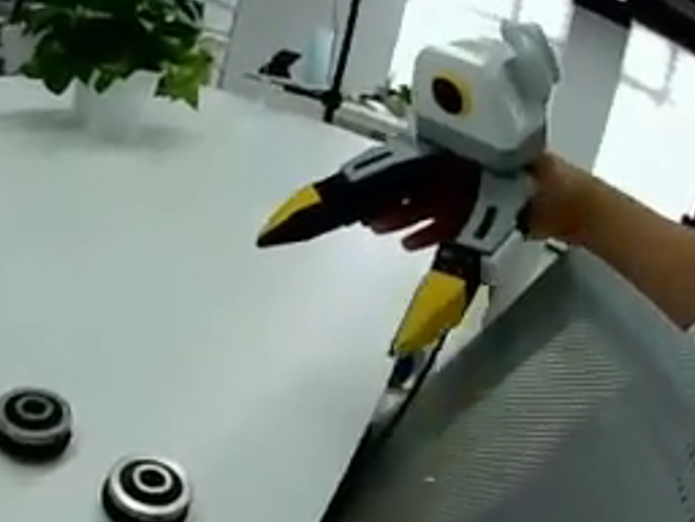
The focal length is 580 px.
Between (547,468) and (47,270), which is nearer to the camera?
(547,468)

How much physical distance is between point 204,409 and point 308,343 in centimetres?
14.3

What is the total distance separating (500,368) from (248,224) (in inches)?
16.84

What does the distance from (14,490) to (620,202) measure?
404 millimetres

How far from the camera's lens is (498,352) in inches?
14.31

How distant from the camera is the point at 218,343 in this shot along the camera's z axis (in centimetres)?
42.1

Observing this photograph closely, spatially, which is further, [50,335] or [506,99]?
[50,335]

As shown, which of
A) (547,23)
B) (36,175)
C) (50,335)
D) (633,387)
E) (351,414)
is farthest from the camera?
(547,23)

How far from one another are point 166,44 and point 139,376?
70.7cm

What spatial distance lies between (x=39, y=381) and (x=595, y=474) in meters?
0.307

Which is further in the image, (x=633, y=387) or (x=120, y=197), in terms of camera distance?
(x=120, y=197)

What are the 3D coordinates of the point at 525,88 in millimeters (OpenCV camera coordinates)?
(105, -94, 303)

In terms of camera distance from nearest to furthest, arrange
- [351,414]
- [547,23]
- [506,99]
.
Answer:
[506,99] → [351,414] → [547,23]

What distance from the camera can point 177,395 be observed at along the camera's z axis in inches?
13.61

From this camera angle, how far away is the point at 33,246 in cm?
46.0

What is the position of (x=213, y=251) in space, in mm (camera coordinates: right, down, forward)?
(-139, -10, 585)

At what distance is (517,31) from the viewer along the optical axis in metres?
0.298

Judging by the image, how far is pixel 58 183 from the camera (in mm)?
633

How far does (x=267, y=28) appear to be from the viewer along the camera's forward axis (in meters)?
5.435

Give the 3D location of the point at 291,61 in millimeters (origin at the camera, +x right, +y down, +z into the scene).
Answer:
(-193, -842, 2342)

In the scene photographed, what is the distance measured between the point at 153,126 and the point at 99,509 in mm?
997

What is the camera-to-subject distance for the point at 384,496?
31.4cm

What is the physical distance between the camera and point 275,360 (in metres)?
0.430
